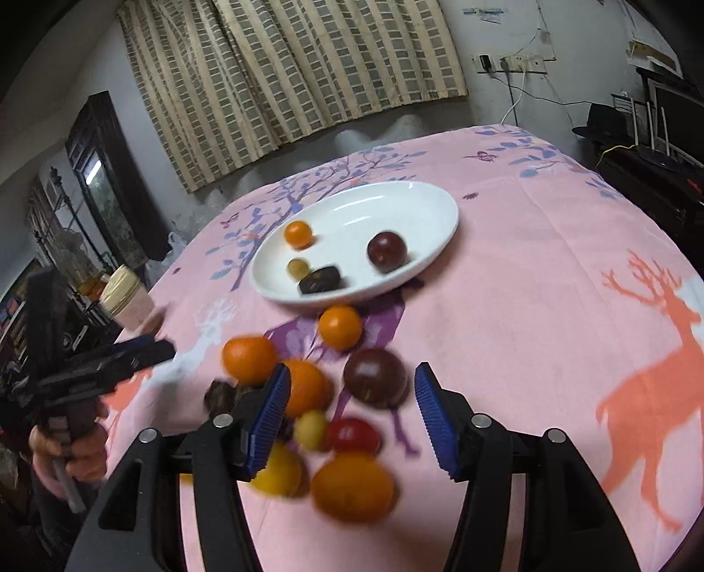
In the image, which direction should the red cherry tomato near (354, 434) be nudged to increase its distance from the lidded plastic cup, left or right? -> Right.
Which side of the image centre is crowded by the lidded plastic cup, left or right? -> Left.
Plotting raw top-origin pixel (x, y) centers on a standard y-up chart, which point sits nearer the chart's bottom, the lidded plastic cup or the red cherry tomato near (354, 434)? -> The lidded plastic cup.
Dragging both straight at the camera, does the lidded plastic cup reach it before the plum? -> No.
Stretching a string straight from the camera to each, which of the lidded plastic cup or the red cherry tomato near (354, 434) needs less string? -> The red cherry tomato.
